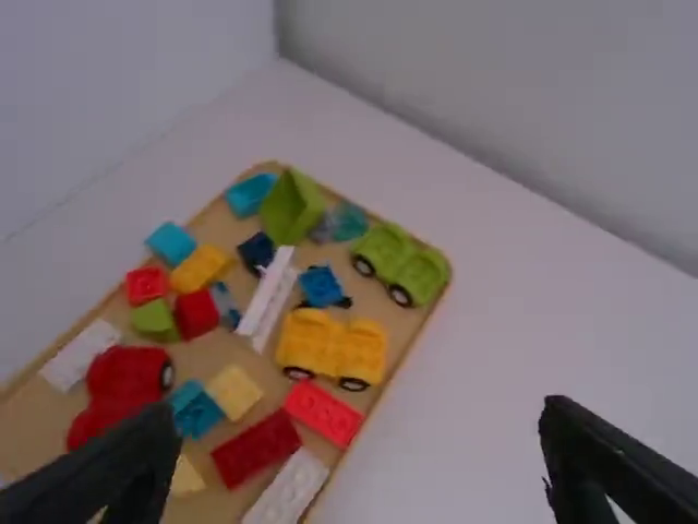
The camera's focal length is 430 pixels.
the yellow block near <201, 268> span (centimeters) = 5.9
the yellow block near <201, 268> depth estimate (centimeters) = 41.2
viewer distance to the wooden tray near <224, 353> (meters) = 0.390
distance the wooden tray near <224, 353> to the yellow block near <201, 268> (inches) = 3.4
